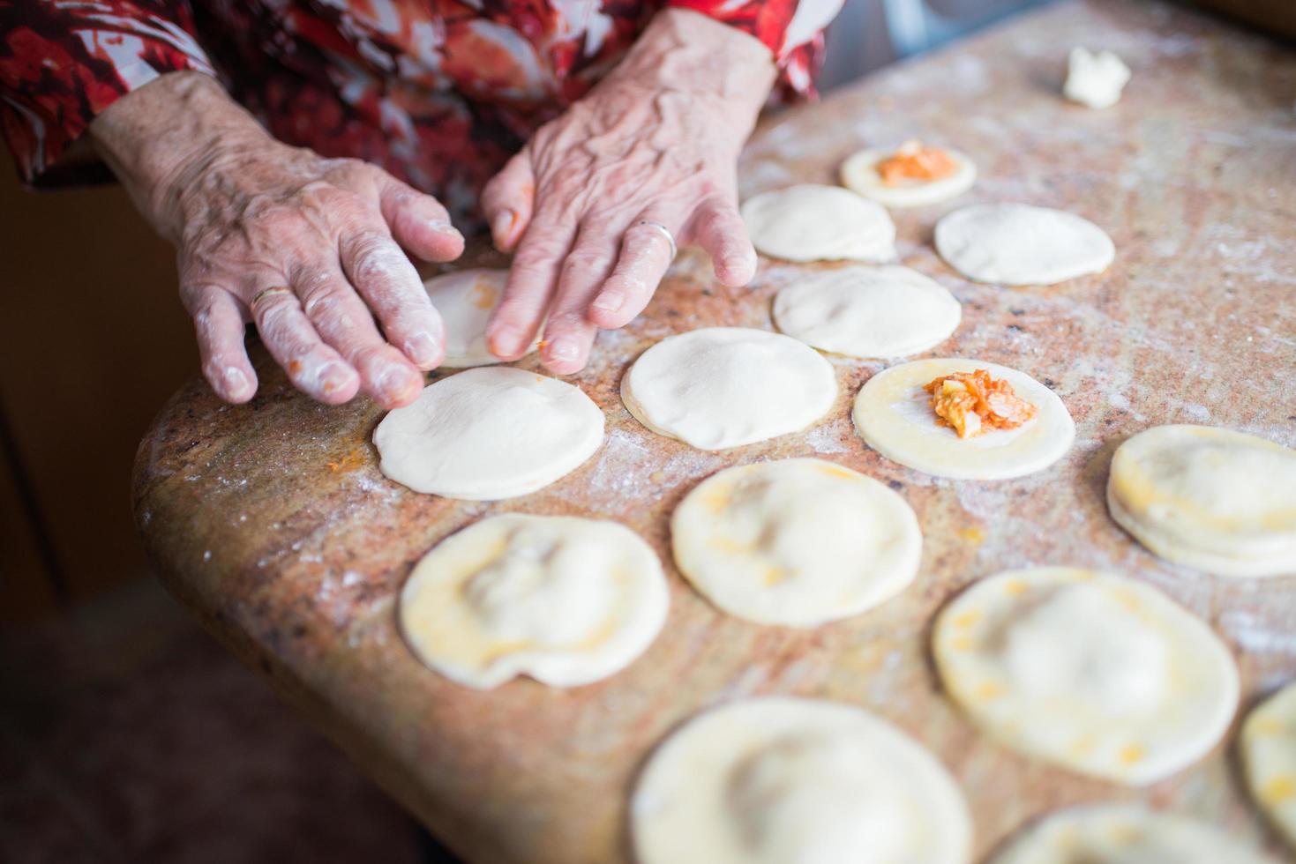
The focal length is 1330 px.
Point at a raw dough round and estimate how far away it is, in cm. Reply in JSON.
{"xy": [1088, 671], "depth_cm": 41.0}
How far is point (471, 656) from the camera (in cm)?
42.4
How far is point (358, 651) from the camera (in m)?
0.432
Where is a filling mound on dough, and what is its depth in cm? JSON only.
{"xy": [977, 403], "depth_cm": 50.0}
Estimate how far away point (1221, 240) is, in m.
0.617
